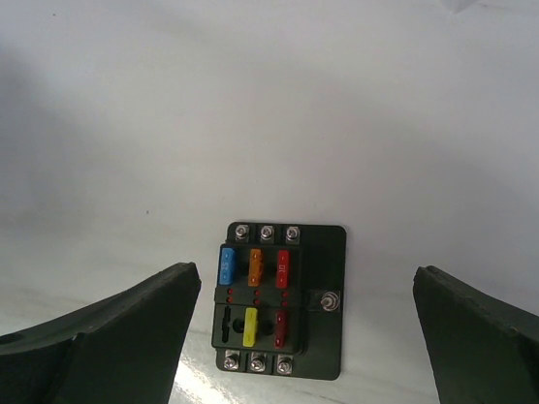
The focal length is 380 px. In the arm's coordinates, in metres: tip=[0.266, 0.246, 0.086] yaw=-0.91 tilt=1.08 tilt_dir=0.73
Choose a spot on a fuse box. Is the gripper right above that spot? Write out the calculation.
Fuse box: pixel (281, 272)
Where the gripper would land: (318, 282)
Error right in the image ~ -0.016 m
Error up in the image ~ 0.004 m
Image right, in the arm's axes = (cos(yaw), sin(yaw)) = (cos(-0.91), sin(-0.91)) = (0.614, -0.790)
Image up, in the arm's axes = (-sin(yaw), cos(yaw)) = (0.790, 0.614)
Move = error right * image right + error up * image up = -0.016 * (0.614, -0.790) + 0.004 * (0.790, 0.614) = (-0.007, 0.015) m
Target = tip + move = (0.266, 0.246) + (-0.007, 0.015) = (0.259, 0.261) m
Length of the move = sqrt((-0.007)**2 + 0.015**2) = 0.017 m
Lined up (within 0.02 m)? 0.017 < 0.02, so yes
